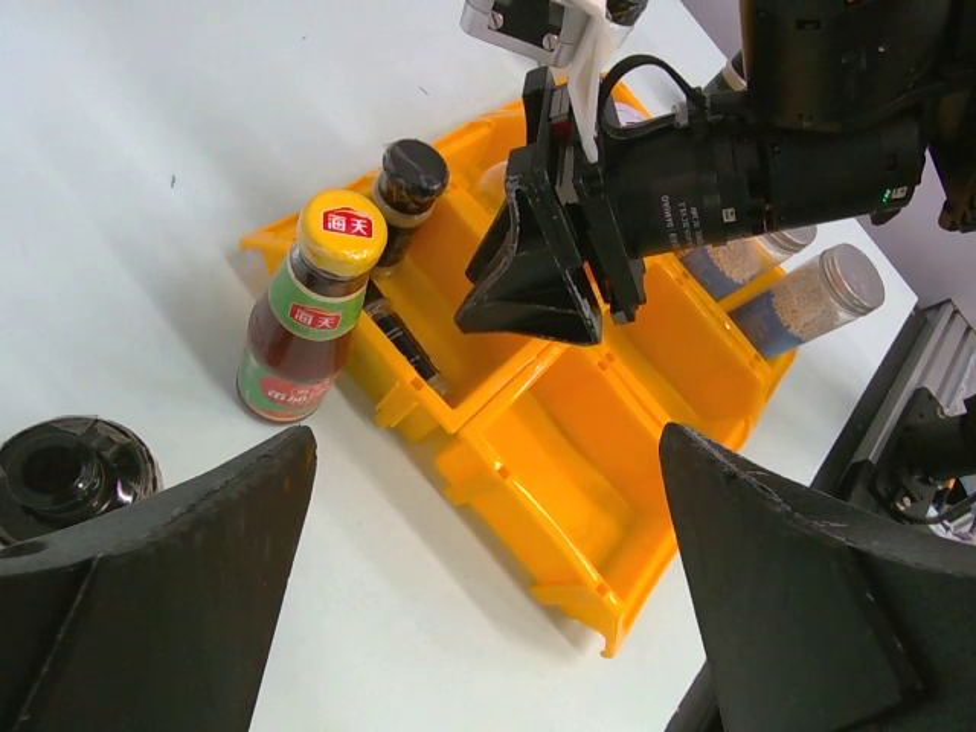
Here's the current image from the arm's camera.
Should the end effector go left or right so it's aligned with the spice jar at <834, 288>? right
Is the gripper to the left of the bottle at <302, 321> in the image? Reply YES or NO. NO
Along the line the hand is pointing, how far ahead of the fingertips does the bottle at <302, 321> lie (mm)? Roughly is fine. 103 millimeters
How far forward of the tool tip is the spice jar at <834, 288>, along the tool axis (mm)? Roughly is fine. 259 millimeters
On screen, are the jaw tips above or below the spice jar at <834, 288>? below
